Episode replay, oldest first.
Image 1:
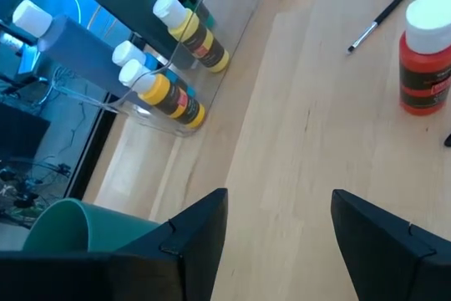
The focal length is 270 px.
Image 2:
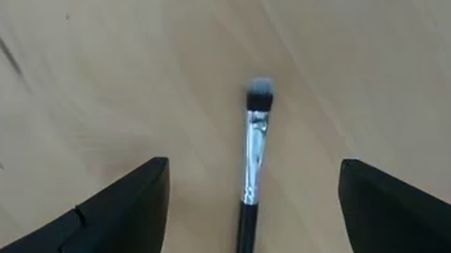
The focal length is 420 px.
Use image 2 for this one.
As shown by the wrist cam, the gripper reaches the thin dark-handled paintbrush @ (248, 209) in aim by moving down.
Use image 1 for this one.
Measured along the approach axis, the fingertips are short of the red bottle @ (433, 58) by 2.9 in.
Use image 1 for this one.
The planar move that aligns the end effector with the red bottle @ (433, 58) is 3.8 in right and 2.1 in up.
